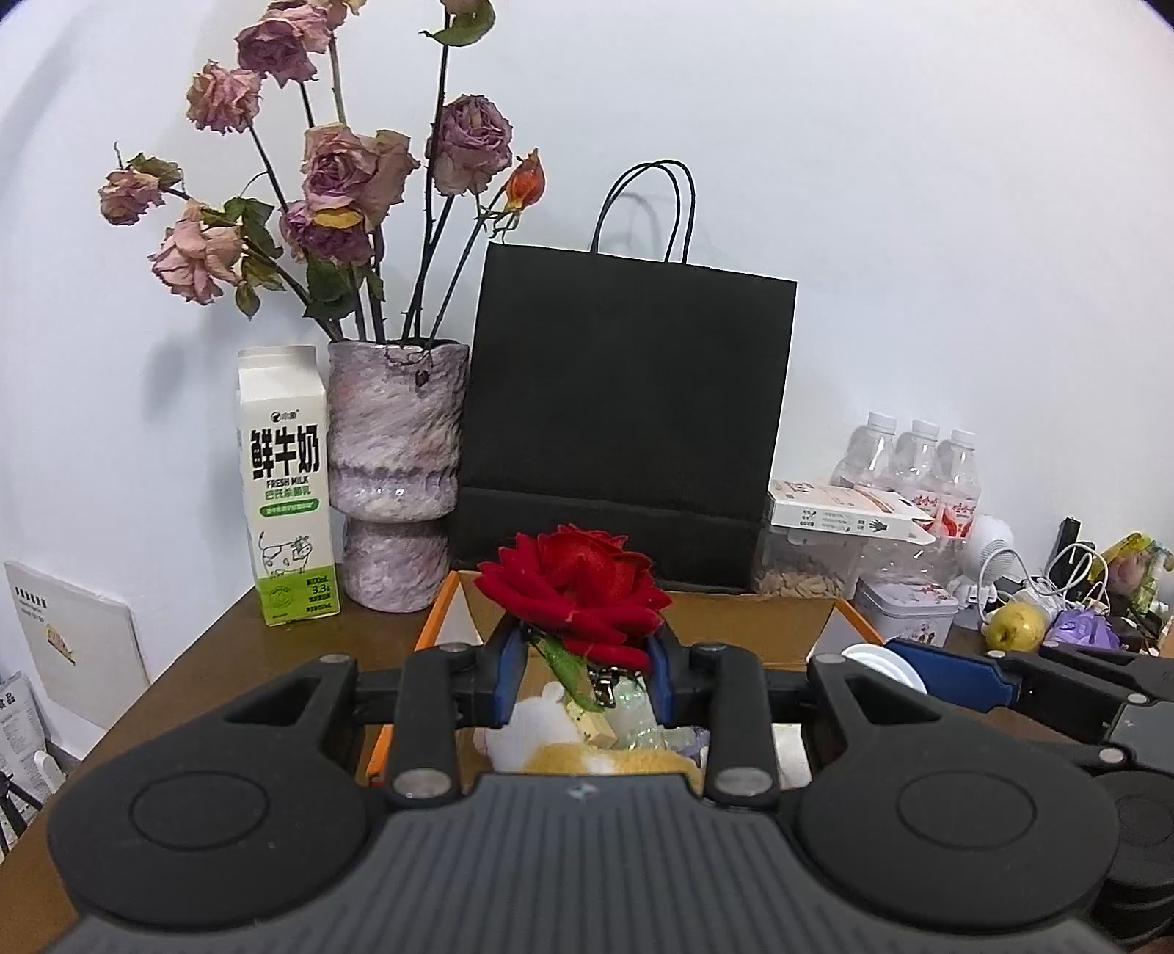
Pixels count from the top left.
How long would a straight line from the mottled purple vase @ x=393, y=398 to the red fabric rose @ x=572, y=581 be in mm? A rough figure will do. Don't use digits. three hundred twenty-five millimetres
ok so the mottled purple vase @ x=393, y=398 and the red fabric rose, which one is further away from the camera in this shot the mottled purple vase
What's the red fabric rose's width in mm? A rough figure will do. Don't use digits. forty-four millimetres
